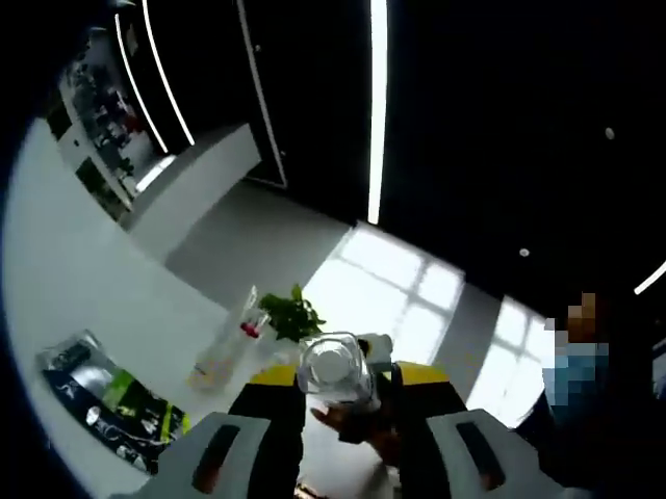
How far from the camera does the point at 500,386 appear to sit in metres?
1.92

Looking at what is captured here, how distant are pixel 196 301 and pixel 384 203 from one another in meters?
2.50

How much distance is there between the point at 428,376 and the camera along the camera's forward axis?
77mm

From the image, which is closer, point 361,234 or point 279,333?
point 279,333

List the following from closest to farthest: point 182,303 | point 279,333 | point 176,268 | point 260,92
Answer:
point 182,303, point 279,333, point 260,92, point 176,268

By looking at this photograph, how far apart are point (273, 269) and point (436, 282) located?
2199mm

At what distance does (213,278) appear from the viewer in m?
2.84

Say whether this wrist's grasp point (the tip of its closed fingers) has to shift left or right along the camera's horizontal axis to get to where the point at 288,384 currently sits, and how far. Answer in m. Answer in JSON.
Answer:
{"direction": "left", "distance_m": 0.021}

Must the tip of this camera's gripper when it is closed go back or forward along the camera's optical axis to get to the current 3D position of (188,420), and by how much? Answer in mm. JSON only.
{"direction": "forward", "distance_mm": 28}

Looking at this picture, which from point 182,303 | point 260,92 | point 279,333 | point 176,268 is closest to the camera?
point 182,303

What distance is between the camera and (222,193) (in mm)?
2748

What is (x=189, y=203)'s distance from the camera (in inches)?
90.82

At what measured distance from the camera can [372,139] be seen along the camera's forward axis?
71.01 inches

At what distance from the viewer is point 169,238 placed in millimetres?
2207

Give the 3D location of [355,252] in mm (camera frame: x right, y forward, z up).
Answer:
(152, 3025, 138)

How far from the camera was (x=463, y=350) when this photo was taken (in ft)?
7.34

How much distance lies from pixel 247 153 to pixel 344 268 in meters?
2.25

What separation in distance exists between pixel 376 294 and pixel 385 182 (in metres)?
1.39

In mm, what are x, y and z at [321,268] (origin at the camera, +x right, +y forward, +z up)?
(-306, 2917, -86)

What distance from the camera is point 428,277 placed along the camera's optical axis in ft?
9.20

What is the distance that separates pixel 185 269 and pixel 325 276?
7.576ft

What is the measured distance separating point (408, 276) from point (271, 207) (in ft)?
7.97

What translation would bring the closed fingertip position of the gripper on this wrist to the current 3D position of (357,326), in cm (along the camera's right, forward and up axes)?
(15.8, 240.6, -71.0)

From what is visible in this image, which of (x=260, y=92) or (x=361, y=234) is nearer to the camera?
(x=260, y=92)

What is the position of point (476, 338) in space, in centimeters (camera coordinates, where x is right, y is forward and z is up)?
(163.9, 228.9, -94.7)

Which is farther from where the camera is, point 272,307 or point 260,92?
point 260,92

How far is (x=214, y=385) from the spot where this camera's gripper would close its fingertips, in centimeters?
31.6
